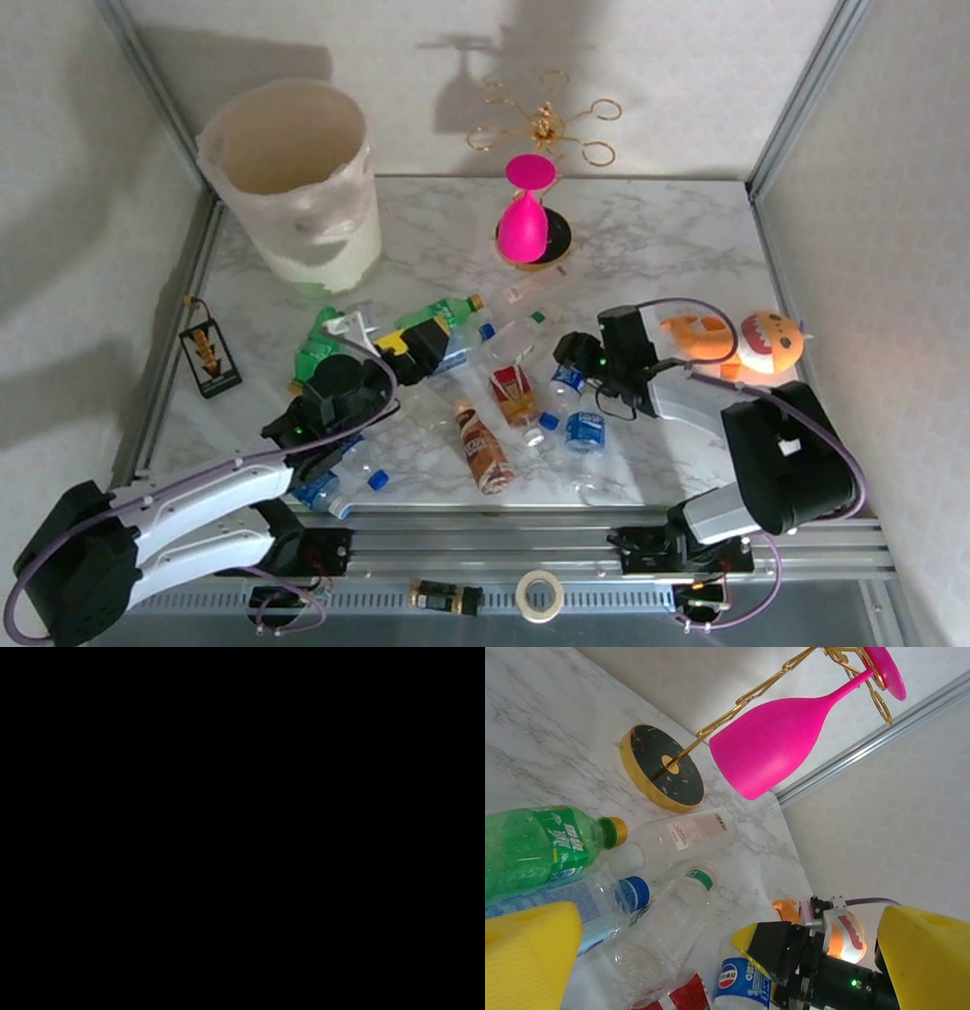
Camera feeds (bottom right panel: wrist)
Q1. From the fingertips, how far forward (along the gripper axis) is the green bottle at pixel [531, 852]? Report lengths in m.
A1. about 0.09 meters

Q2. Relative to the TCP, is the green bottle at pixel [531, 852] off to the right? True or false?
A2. false

